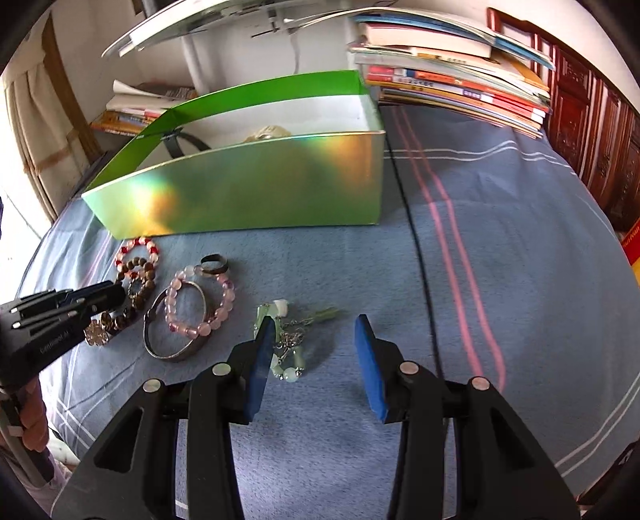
Can you measure the spot at pixel (357, 444) to the spot at pixel (397, 89), in mm? Leave out the unit.
421
Can you measure the spot at pixel (203, 165) to the spot at pixel (291, 287), in mm? Leave out the unit.
98
Can you measure the spot at pixel (326, 94) to the spot at pixel (434, 217), in mm? Leave out the unit.
216
70 millimetres: is the spot at pixel (291, 287) farther than that from the camera? True or false?
True.
What's the camera's distance to the spot at pixel (326, 94), in mm? Leave out the unit.
264
Work out how far the spot at pixel (434, 217) is from the camera's viewpoint. Answer in mm. Leave out the unit.
172
